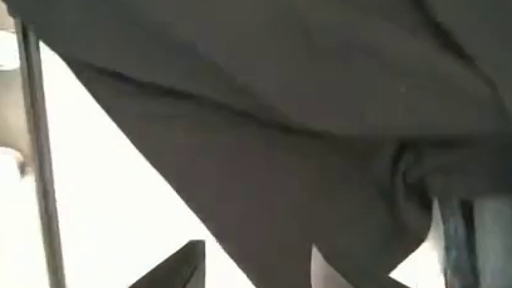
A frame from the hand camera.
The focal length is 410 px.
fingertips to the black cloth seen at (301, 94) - right: 5.1 centimeters, up: 1.5 centimeters, forward: 21.2 centimeters
